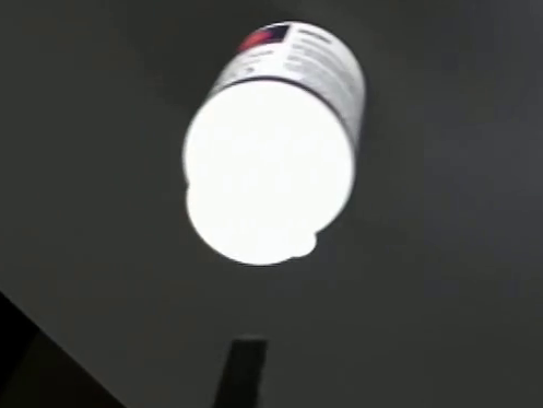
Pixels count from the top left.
Query: Need depth of the bottle from the camera. Reply in plain English.
Result: Close to 24.8 cm.
Query: Width of the bottle please. Reply in plain English.
Result: I'd estimate 5.6 cm.
